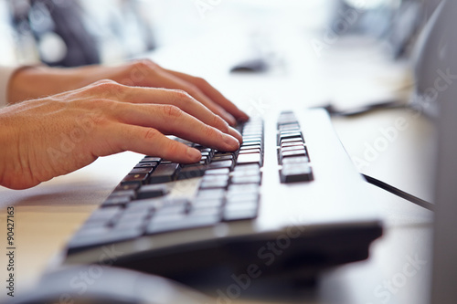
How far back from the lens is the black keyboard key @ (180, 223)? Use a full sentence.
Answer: The black keyboard key @ (180, 223) is at a depth of 35.5 cm.
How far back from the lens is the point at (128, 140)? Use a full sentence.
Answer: The camera sees the point at (128, 140) at a depth of 49.2 cm.
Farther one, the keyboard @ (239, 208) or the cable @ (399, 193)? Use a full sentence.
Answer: Of the two, the keyboard @ (239, 208) and the cable @ (399, 193), the farther is the cable.
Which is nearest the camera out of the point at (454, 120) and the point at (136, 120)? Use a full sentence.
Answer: The nearer to the camera, of the point at (454, 120) and the point at (136, 120), is the point at (454, 120).
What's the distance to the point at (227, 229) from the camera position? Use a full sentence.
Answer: The camera is separated from the point at (227, 229) by 34.6 cm.
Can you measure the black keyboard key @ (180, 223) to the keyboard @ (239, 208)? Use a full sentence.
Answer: The straight-line distance between the black keyboard key @ (180, 223) and the keyboard @ (239, 208) is 3.1 cm.
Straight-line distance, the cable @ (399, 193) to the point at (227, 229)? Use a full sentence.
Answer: The actual distance between the cable @ (399, 193) and the point at (227, 229) is close to 15.5 cm.
